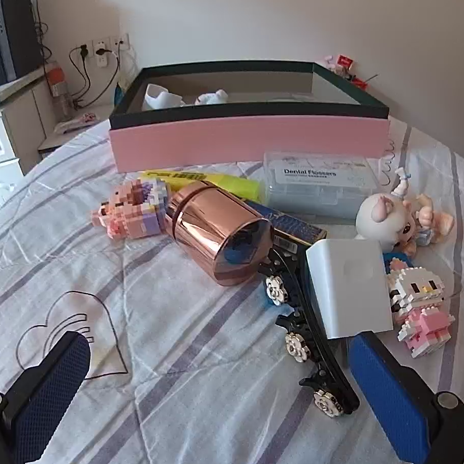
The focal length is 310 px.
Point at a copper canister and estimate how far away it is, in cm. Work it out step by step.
Location: (222, 233)
Endpoints: (194, 261), (239, 199)
Span in the image = sqrt((239 - 194)**2 + (261 - 199)**2) = 77 px
Real span ~ 4.4 cm
Depth = focal length * real span / span in the image = 310 * 4.4 / 77 = 17.7 cm
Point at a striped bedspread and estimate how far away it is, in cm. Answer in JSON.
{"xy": [191, 444], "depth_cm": 11.5}
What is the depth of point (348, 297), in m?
0.14
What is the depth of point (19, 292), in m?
0.18
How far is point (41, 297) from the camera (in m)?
0.18
